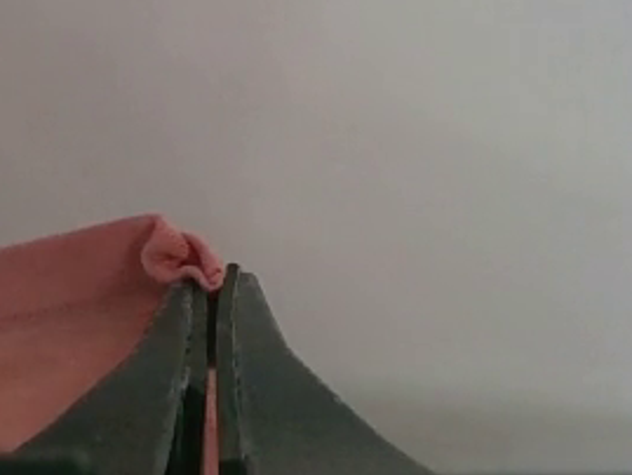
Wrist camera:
Estimate the distance between the camera and point x=421, y=238. -> 60.3 cm.
What distance is point x=52, y=15 from the camera at? -> 48.4 cm.
Say how much deeper point x=576, y=288 sits than point x=386, y=17. -> 15.9 cm.
From the camera, how far is point x=247, y=177? -> 57.3 cm.
Distance from camera: which is greater, point x=81, y=41 or point x=539, y=346? -> Point x=539, y=346.
